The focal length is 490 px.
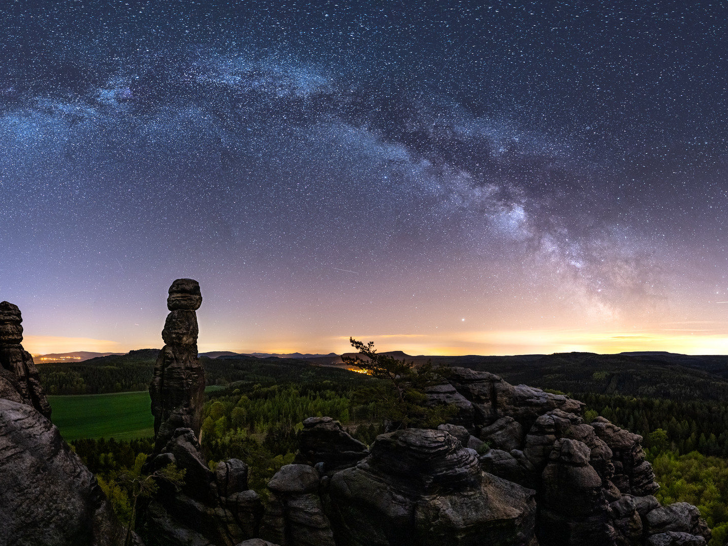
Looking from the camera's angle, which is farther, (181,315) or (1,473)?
(181,315)

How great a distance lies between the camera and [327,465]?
26.9m

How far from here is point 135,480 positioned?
811 inches

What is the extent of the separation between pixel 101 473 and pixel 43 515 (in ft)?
110

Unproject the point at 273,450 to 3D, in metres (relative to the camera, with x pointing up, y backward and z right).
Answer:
(-19.84, -54.34, -10.52)

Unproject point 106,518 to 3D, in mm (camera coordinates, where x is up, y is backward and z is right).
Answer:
(-5854, -11086, -6182)

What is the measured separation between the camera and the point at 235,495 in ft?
73.6

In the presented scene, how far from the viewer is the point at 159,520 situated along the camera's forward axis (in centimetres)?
2229

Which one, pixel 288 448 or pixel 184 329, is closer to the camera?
pixel 184 329

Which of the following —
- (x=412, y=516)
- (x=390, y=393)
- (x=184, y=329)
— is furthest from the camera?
(x=184, y=329)

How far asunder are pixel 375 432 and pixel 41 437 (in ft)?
170

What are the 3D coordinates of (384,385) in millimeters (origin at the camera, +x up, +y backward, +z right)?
(-6219, -27438, 944)

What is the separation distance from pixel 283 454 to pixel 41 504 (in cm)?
4317

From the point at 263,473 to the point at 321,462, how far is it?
513 cm

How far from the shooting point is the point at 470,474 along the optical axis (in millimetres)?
22463

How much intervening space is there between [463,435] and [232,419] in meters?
51.8

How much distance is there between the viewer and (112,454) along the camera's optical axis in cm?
4193

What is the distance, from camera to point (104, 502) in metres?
11.4

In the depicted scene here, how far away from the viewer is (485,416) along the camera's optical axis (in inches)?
1407

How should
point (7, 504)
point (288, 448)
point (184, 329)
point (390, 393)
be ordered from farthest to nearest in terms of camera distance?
point (288, 448)
point (184, 329)
point (390, 393)
point (7, 504)

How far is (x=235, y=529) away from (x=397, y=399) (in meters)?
10.2

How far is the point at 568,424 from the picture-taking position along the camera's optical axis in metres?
31.1

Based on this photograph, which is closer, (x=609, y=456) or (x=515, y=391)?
(x=609, y=456)
